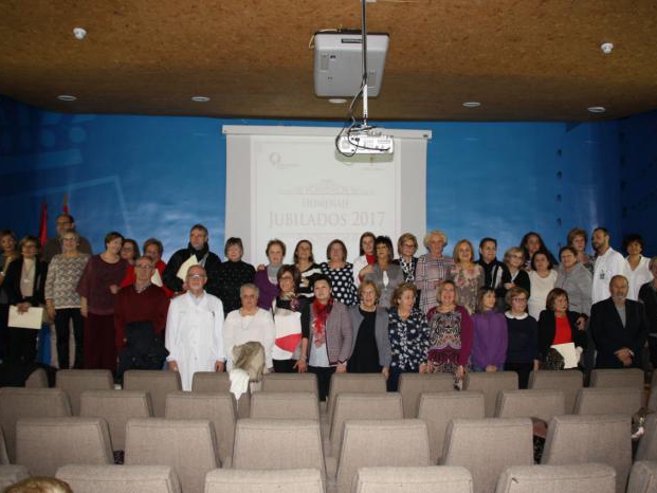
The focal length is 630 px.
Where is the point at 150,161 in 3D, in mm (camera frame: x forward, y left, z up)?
(8788, 2466, 1182)

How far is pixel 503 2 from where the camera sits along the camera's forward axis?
4696mm

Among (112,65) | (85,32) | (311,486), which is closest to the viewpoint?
(311,486)

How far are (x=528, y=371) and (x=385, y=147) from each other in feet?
8.22

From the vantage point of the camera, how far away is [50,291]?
6470 mm

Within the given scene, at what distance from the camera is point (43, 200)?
8460 mm

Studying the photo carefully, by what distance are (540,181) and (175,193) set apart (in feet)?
17.3

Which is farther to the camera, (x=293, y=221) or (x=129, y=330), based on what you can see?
(x=293, y=221)

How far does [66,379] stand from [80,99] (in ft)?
15.5

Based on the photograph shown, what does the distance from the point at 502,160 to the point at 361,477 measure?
7.81 metres

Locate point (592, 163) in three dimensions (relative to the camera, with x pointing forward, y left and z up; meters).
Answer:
(9.31, -3.90, 1.23)

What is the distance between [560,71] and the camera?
647cm

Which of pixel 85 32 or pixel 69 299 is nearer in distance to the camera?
pixel 85 32

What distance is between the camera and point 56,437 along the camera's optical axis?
281 cm

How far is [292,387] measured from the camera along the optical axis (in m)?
4.05

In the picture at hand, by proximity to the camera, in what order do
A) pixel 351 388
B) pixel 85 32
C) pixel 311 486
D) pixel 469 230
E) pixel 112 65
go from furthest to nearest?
pixel 469 230 > pixel 112 65 > pixel 85 32 > pixel 351 388 > pixel 311 486

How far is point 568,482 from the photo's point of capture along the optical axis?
2.21 metres

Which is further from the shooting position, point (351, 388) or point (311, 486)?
point (351, 388)

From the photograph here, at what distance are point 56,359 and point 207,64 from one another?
11.9ft

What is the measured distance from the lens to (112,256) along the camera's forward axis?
21.0ft

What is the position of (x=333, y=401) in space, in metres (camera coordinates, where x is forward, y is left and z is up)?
(3.91, -0.03, -0.96)

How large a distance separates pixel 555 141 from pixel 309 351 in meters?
5.71

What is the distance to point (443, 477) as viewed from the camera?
2.15 metres
